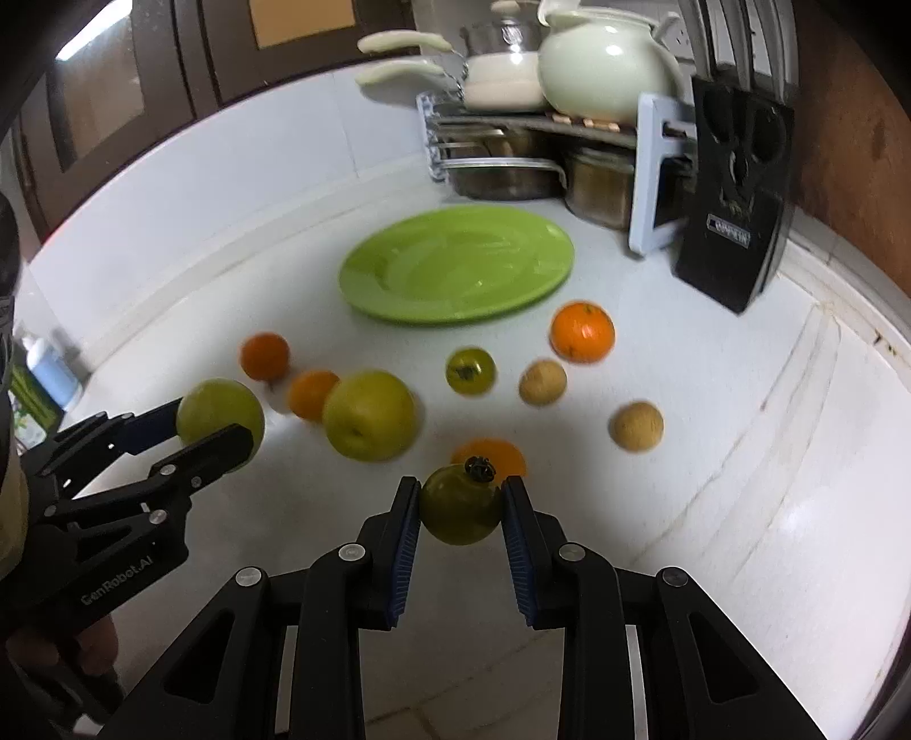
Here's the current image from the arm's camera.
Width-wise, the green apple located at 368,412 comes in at 5 centimetres.
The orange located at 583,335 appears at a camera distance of 20 centimetres.
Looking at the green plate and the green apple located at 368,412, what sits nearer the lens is the green apple.
